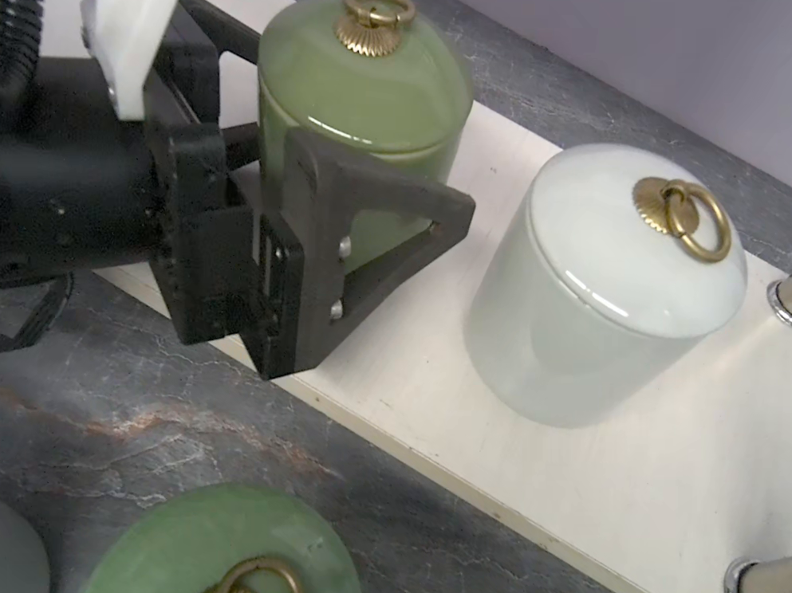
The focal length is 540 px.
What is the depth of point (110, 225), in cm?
14.8
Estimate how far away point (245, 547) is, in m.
0.153
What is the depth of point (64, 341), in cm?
26.5
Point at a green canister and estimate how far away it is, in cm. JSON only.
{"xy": [360, 71], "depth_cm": 15.9}
